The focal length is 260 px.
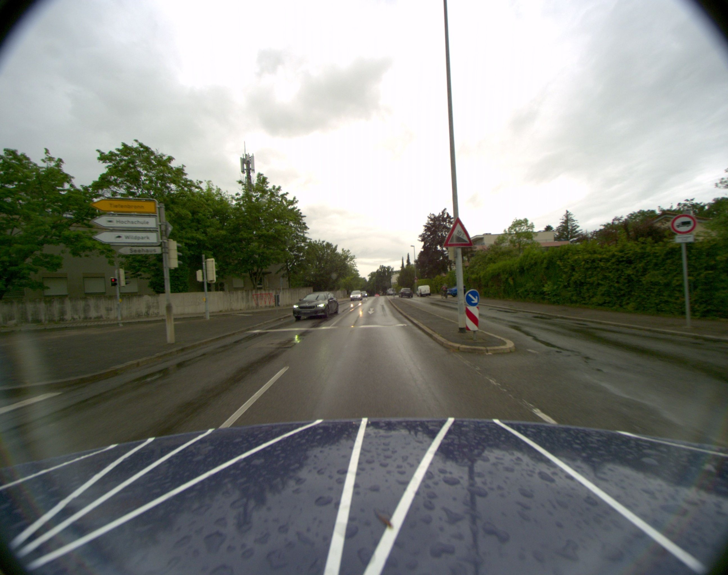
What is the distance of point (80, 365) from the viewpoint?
6.00 metres

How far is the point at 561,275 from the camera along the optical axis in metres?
14.4

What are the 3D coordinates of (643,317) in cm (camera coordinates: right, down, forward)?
(1063, 106, 976)

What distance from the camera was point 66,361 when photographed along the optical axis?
6.37 meters

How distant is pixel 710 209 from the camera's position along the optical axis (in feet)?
149

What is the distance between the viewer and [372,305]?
24947mm

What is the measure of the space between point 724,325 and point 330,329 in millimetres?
12768

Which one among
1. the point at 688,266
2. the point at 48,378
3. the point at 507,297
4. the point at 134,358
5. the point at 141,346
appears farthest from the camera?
the point at 507,297

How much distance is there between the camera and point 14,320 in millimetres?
14884

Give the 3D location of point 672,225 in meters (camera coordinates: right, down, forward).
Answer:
(8.95, -1.88, 7.46)

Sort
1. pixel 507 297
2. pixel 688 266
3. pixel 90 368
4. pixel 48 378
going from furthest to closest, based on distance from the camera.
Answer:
pixel 507 297 > pixel 688 266 > pixel 90 368 > pixel 48 378

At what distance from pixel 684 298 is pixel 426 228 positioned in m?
39.8

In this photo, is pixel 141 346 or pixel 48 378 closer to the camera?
pixel 48 378

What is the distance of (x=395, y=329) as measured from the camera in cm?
978

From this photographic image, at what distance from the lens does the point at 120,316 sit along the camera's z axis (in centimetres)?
1673

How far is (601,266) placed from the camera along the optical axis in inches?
463

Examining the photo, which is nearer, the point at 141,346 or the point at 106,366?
the point at 106,366

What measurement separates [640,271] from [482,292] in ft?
49.4

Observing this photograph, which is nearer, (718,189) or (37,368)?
(37,368)

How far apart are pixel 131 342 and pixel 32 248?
1386 centimetres

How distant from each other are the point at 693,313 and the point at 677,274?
4.74 ft

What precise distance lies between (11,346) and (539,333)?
24.4 meters

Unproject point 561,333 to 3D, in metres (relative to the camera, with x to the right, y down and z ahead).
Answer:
(11.13, 2.46, 14.52)
